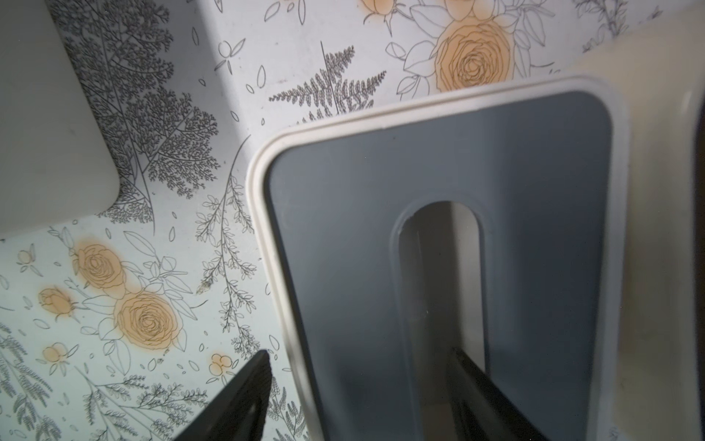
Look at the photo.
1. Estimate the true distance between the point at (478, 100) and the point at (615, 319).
92 millimeters
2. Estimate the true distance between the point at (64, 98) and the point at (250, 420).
160 millimeters
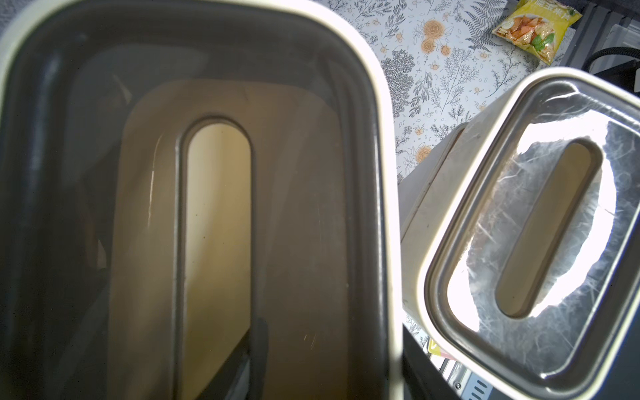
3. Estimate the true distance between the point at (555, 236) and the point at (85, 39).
239 millimeters
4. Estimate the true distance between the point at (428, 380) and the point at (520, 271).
124 millimeters
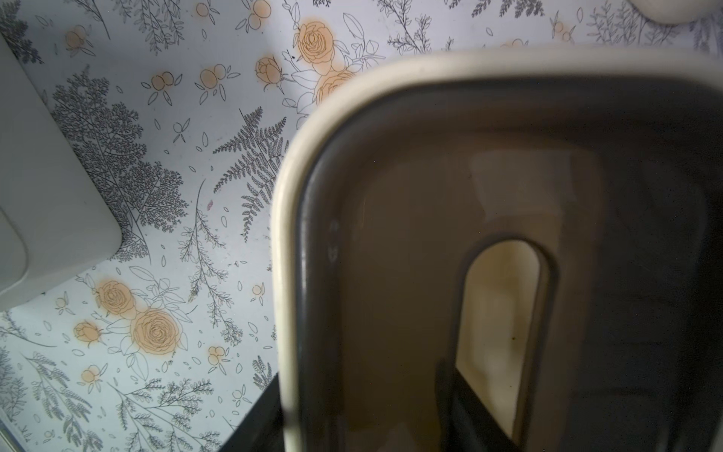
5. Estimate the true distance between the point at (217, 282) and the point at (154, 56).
167 millimeters
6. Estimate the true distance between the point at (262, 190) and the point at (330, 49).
113 millimeters
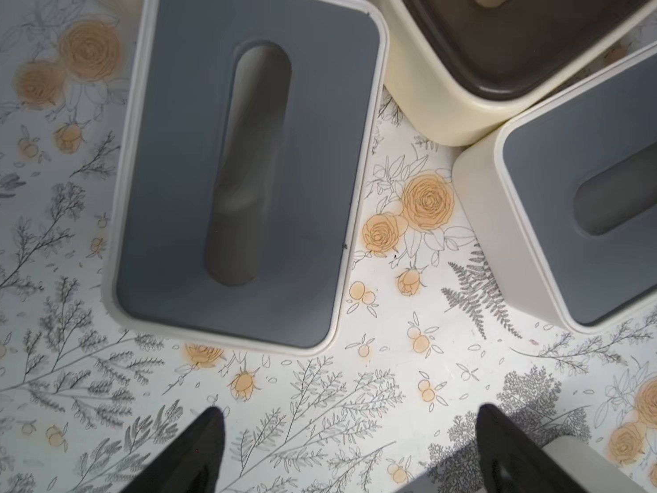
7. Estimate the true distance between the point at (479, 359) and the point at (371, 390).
84 millimeters
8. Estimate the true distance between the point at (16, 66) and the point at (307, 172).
219 millimeters
